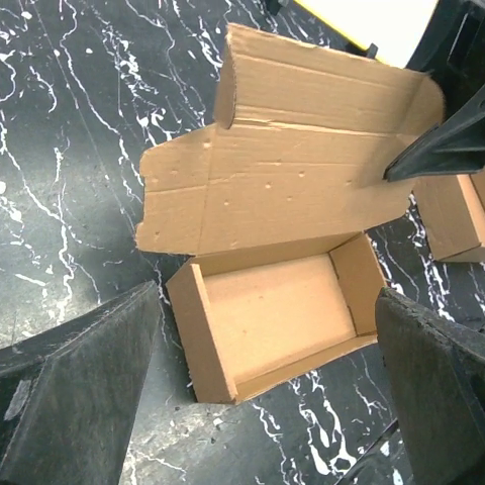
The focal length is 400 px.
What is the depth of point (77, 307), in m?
0.259
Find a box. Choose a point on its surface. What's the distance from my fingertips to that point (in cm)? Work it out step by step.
Where the fingertips would meet: at (264, 295), depth ≈ 14.9 cm
Box: at (269, 192), depth ≈ 26.8 cm
Forward = object depth − fingertip depth = 26.8 − 14.9 = 11.9 cm
Right of the fingertips ≈ 0.2 cm
Down from the fingertips ≈ -5.4 cm
Distance = √(forward² + right² + down²) = √(11.9² + 0.2² + (-5.4)²) = 13.1 cm
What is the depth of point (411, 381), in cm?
11.0
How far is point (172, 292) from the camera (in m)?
0.289
